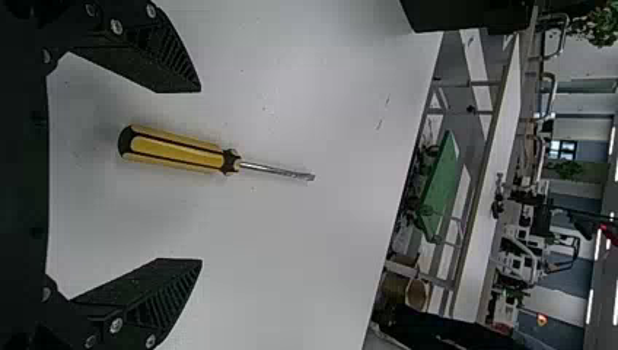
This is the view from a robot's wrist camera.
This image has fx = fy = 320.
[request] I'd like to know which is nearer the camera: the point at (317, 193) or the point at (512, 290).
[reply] The point at (317, 193) is closest.
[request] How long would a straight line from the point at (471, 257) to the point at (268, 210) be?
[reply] It's about 114.9cm.
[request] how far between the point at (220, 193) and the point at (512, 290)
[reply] approx 983.2cm
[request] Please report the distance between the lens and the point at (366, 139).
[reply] It's about 41.2cm away.
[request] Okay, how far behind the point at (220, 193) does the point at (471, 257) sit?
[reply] Around 95.4cm, I think.
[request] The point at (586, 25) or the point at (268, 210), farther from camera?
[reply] The point at (586, 25), it's more distant.
